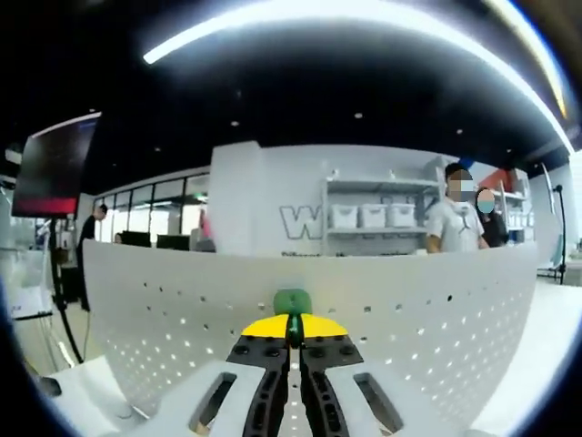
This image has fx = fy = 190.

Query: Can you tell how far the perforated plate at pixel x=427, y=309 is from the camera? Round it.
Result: 0.1 metres
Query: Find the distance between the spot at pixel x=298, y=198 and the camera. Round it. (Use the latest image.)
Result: 2.7 metres
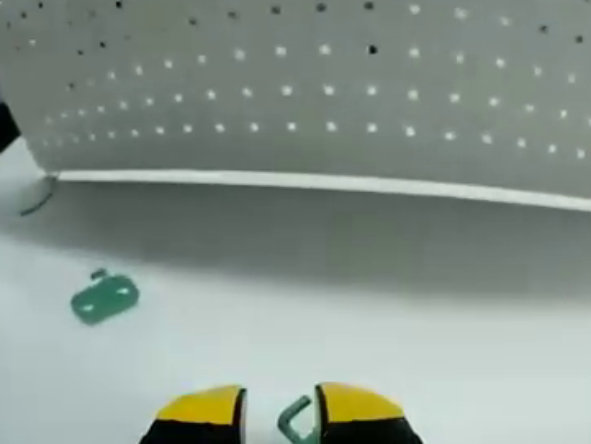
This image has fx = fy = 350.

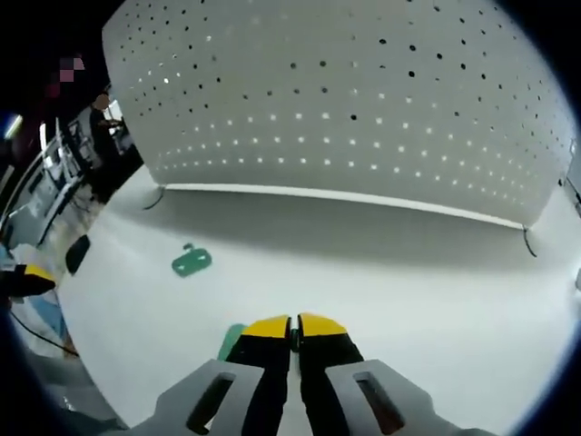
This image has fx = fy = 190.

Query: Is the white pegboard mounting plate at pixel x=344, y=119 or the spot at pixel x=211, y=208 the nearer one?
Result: the white pegboard mounting plate at pixel x=344, y=119
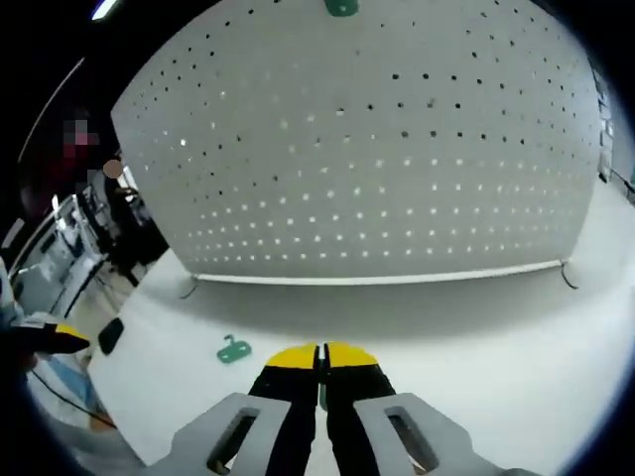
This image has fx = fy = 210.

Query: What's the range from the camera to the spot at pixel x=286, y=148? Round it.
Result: 0.2 metres
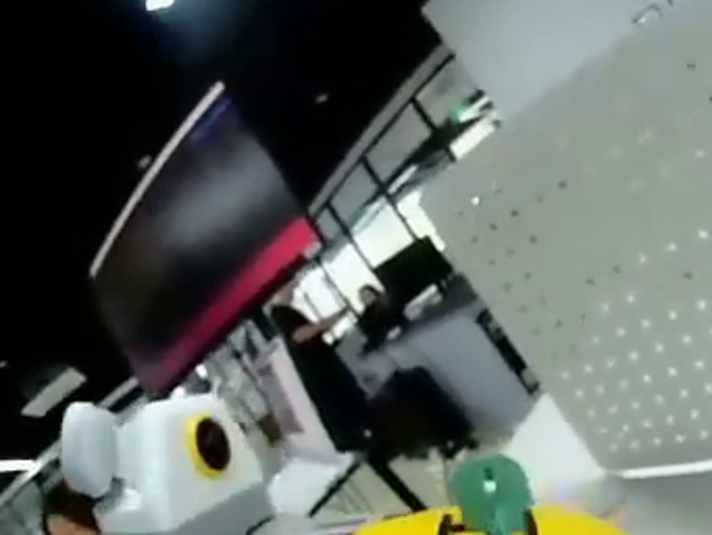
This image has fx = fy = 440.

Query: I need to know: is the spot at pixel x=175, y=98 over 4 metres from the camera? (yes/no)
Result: no
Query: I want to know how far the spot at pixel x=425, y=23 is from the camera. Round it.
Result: 3.1 metres
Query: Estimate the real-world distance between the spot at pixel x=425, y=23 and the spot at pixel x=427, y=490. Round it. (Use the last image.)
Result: 3.3 metres
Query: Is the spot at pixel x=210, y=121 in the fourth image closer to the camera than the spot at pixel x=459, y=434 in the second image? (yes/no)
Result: no
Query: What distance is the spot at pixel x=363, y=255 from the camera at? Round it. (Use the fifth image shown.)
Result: 5.3 metres
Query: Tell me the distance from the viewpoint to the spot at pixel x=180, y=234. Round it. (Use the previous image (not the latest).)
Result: 0.3 metres
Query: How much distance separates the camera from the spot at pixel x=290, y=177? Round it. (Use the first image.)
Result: 2.7 metres
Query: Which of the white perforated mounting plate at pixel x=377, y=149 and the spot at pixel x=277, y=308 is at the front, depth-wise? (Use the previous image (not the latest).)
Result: the white perforated mounting plate at pixel x=377, y=149
